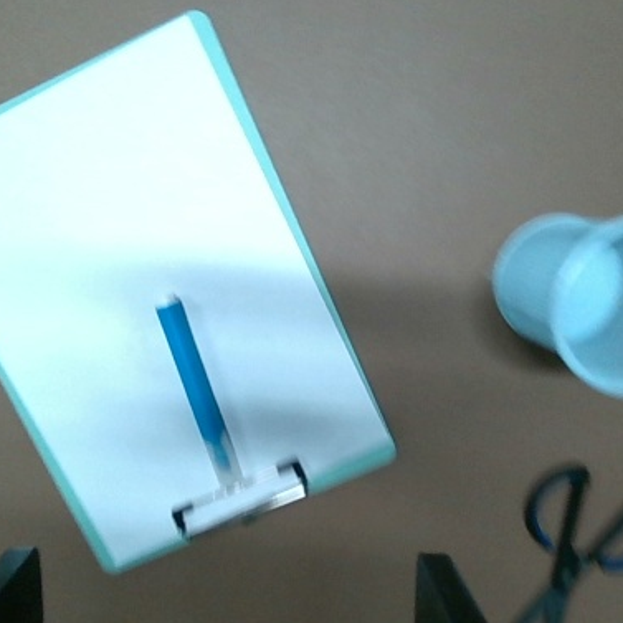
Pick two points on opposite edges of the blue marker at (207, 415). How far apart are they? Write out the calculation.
Physical size ≈ 13.3 cm
Endpoints: (167, 301), (232, 485)
Size in the image = √((232 − 167)² + (485 − 301)²) = 195 px
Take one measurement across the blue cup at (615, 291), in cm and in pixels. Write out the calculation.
Physical size ≈ 9.0 cm
Endpoints: (615, 218), (615, 395)
Size in the image = 395 − 218 = 177 px
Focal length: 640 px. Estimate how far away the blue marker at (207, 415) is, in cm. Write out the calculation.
Distance from the camera = focal length × physical size ÷ size in the image = 640 × 13.3 ÷ 195 = 43.7 cm
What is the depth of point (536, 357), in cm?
42.0
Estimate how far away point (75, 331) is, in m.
0.42
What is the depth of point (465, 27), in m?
0.38
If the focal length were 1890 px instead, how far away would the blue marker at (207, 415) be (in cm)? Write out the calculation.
Distance from the camera = focal length × physical size ÷ size in the image = 1890 × 13.3 ÷ 195 = 128.9 cm
